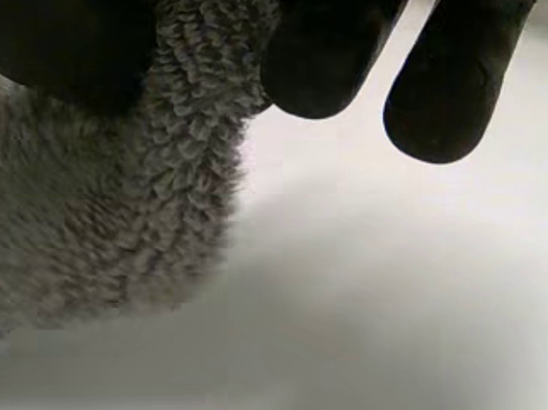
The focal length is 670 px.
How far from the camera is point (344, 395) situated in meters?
0.19

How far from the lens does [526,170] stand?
35.3 cm

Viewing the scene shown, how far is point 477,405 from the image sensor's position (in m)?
0.20

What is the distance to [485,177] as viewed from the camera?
13.23 inches

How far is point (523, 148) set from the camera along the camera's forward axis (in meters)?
0.38

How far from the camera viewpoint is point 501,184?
0.33m

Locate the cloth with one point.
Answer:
(176, 133)

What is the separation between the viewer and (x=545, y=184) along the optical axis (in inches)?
13.42

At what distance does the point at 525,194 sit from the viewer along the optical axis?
325 millimetres

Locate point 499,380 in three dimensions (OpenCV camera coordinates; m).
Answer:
(0.067, 0.052, 0.210)
